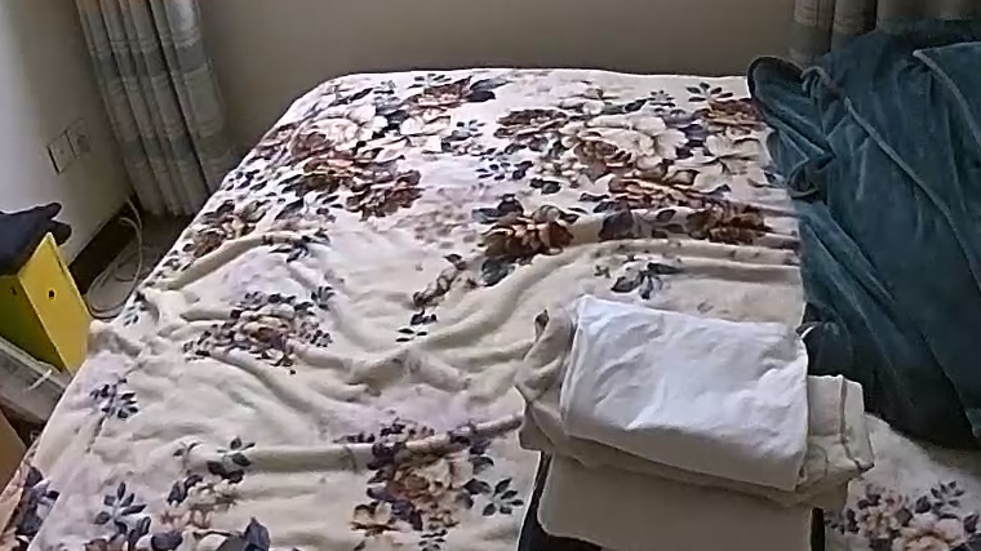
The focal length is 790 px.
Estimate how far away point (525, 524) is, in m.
0.752
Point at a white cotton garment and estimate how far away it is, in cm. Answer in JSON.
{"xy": [693, 394], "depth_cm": 68.2}
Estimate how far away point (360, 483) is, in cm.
82.0
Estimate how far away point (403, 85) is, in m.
1.553
